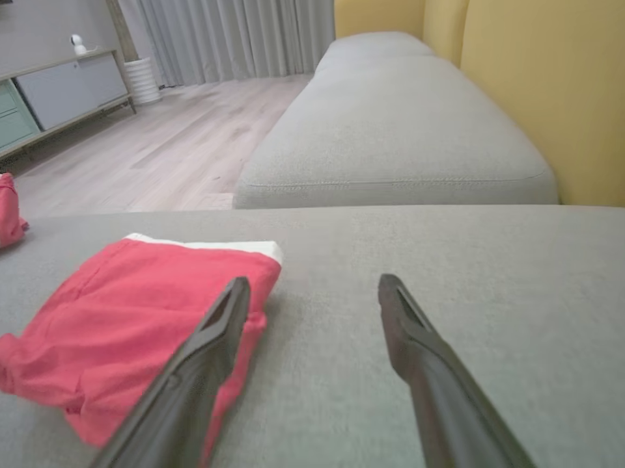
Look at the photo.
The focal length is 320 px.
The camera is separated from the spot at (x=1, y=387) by 176mm.
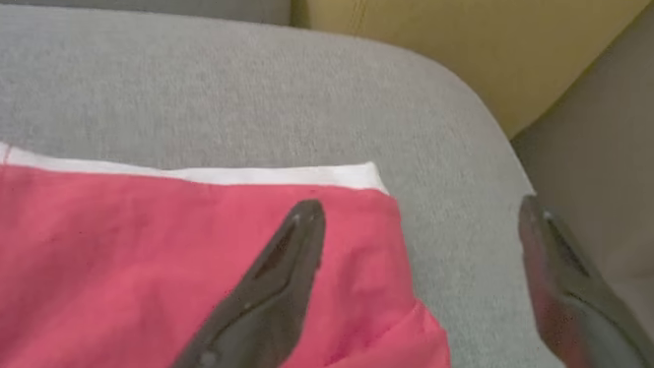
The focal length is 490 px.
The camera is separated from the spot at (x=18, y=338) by 136mm.
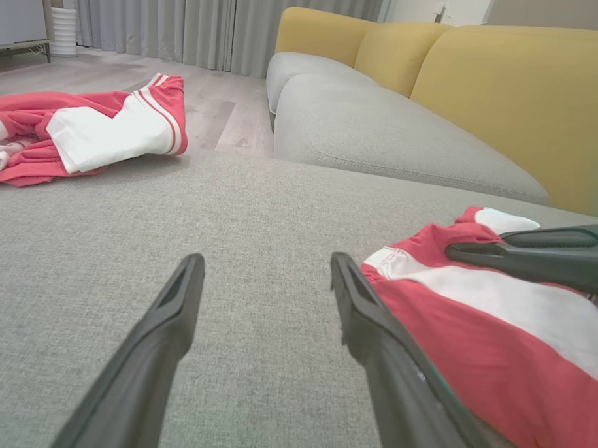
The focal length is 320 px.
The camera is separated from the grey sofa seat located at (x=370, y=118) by 814mm.
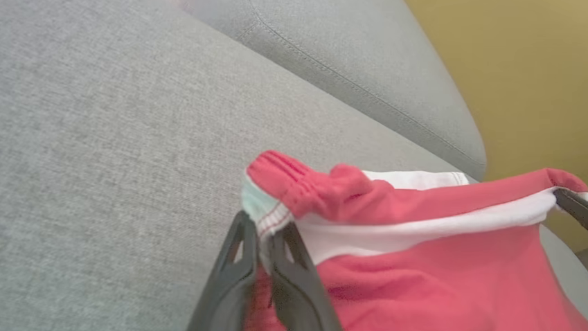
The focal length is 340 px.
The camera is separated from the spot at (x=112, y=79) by 157mm.
